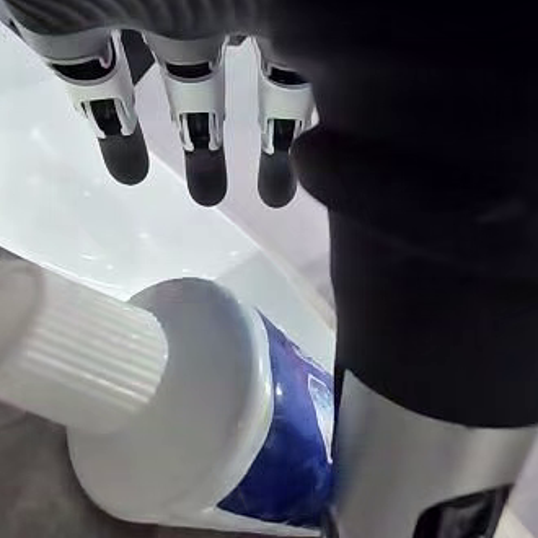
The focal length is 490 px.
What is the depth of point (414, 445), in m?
0.064
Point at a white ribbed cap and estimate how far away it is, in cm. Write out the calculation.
Position in the image: (52, 348)
Edges: (38, 414), (88, 288)
Size in pixels = √((88 − 38)² + (414 − 288)²) = 136 px
Actual size ≈ 1.7 cm
Depth = focal length × actual size ÷ size in pixels = 490 × 1.7 ÷ 136 = 6.1 cm
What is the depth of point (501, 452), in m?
0.064
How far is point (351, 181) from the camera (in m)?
0.053
